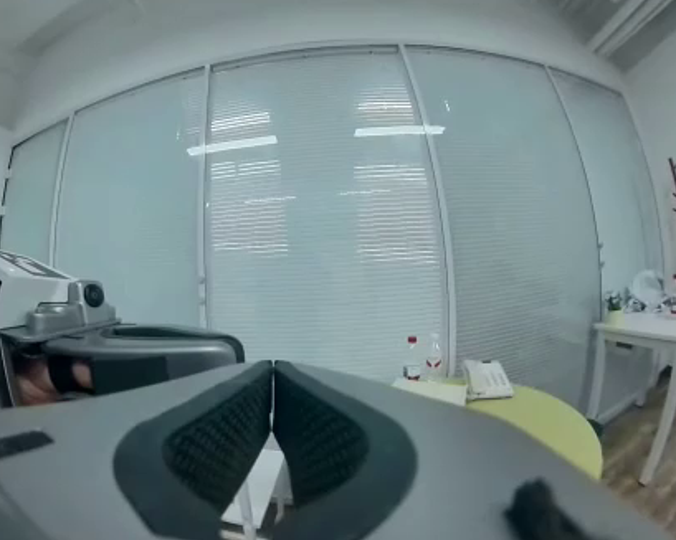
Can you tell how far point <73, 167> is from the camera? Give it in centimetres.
Somewhere near 92.7 centimetres.
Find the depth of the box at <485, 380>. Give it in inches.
I'd estimate 36.5 inches.
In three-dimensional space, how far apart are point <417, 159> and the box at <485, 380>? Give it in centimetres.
Approximately 98.2 centimetres.
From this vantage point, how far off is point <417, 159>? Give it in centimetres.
Around 114.1 centimetres.
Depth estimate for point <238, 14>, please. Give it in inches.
It's 39.7 inches away.
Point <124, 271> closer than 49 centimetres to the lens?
No.
